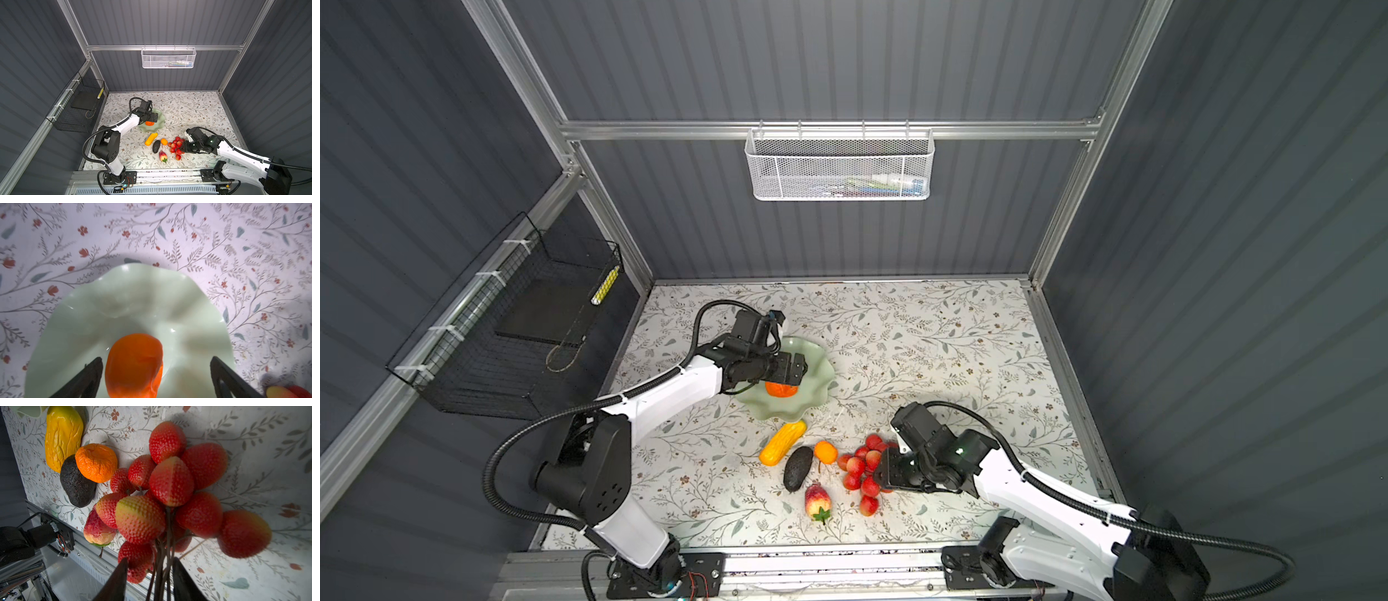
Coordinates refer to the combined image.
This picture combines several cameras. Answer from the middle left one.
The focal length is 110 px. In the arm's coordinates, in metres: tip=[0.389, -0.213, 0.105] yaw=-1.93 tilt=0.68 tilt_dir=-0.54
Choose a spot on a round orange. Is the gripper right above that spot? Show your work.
Round orange: pixel (133, 363)
Where the gripper would land: (151, 355)
Error right in the picture: about -0.018 m
Error up in the picture: about -0.005 m
Picture right, in the arm's axes = (cos(yaw), sin(yaw)) = (cos(-1.93), sin(-1.93)) = (-0.352, -0.936)
Picture up, in the arm's axes = (-sin(yaw), cos(yaw)) = (0.936, -0.352)
Move = error right * picture right + error up * picture up = -0.018 * (-0.352, -0.936) + (-0.005) * (0.936, -0.352) = (0.002, 0.019) m
New position = tip + move = (0.389, -0.213) + (0.002, 0.019) = (0.391, -0.194) m
Distance to move = sqrt(0.002^2 + 0.019^2) = 0.019 m
Lined up (within 0.02 m)? 0.019 < 0.02, so yes
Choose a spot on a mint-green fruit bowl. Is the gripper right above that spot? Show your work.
Mint-green fruit bowl: pixel (135, 297)
Where the gripper would land: (151, 355)
Error right in the picture: about -0.020 m
Error up in the picture: about 0.066 m
Picture right, in the arm's axes = (cos(yaw), sin(yaw)) = (cos(-1.93), sin(-1.93)) = (-0.352, -0.936)
Picture up, in the arm's axes = (-sin(yaw), cos(yaw)) = (0.936, -0.352)
Move = error right * picture right + error up * picture up = -0.020 * (-0.352, -0.936) + 0.066 * (0.936, -0.352) = (0.069, -0.005) m
New position = tip + move = (0.389, -0.213) + (0.069, -0.005) = (0.458, -0.218) m
Distance to move = sqrt(0.069^2 + (-0.005)^2) = 0.069 m
Lined up (within 0.02 m)? 0.069 >= 0.02, so no
